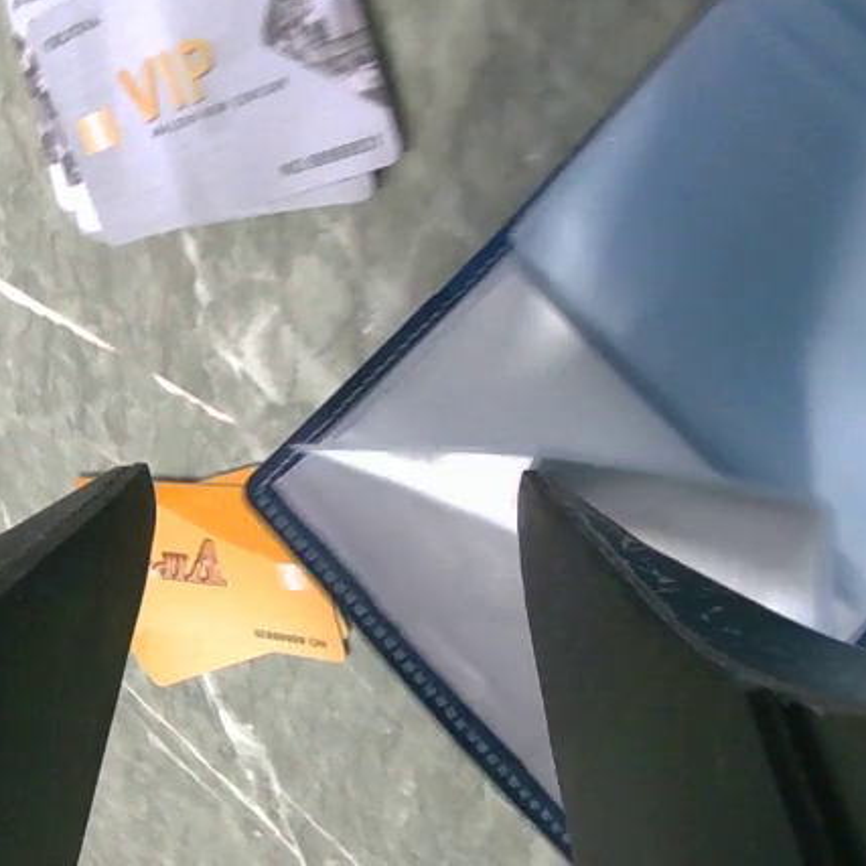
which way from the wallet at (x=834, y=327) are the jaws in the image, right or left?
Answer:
left
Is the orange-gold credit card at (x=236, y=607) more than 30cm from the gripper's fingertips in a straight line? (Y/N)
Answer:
N
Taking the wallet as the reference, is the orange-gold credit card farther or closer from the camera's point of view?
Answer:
farther
